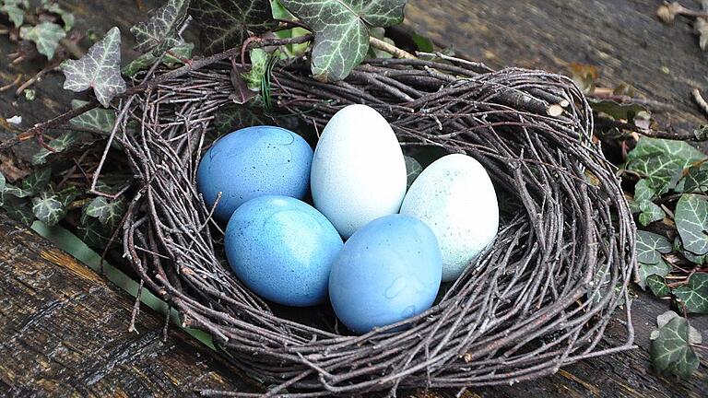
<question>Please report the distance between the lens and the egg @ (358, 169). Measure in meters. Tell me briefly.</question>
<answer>The egg @ (358, 169) has a depth from the camera of 0.478 m.</answer>
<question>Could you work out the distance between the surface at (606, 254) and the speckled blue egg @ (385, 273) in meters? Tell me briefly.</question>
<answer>The distance from the surface at (606, 254) to the speckled blue egg @ (385, 273) is 0.093 m.</answer>
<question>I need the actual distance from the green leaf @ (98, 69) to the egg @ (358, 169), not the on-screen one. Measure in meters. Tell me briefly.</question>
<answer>Measured point to point, the green leaf @ (98, 69) and the egg @ (358, 169) are 0.123 m apart.</answer>
